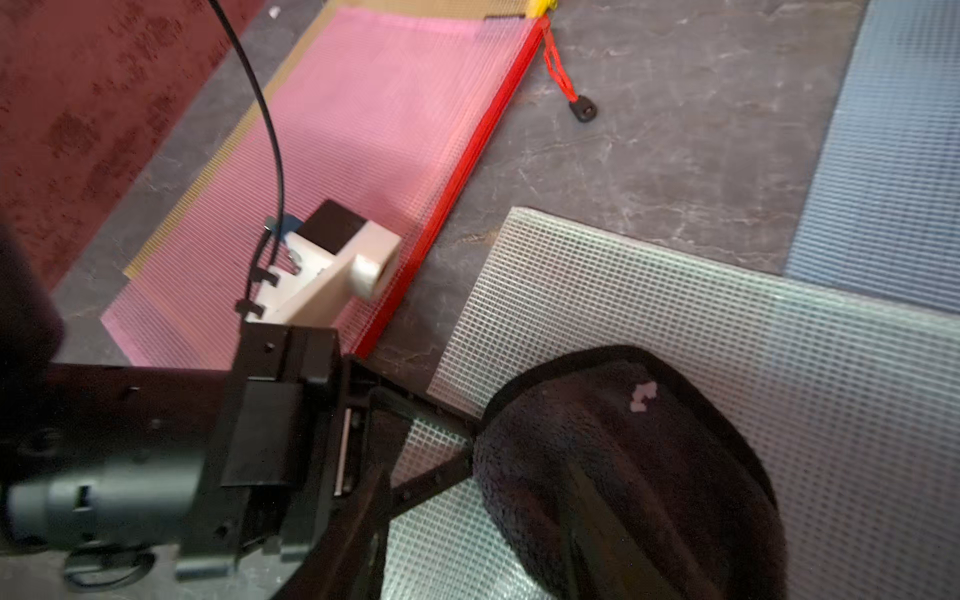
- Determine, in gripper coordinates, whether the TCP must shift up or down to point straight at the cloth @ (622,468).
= down
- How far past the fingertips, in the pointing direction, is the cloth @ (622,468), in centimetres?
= 3.3
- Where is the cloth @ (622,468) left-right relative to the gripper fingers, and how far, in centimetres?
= right by 6.0
